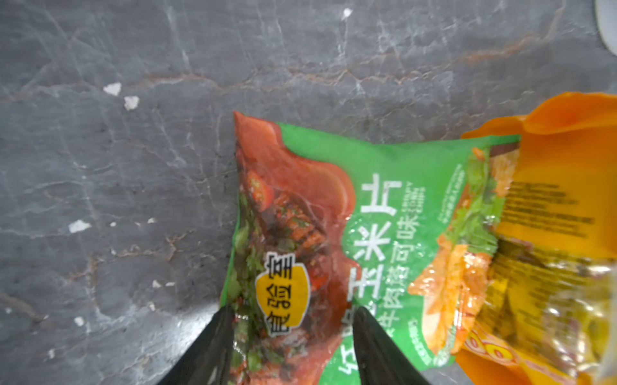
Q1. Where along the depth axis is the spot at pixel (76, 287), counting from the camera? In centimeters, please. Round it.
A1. 9 centimeters.

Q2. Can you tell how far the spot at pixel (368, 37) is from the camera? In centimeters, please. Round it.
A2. 11 centimeters.

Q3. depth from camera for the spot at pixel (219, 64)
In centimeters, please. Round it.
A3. 10 centimeters.

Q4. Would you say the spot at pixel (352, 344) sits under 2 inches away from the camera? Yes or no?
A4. No.

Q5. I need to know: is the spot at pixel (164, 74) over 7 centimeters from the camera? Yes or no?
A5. Yes.

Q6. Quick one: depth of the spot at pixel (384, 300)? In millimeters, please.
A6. 88 millimeters.

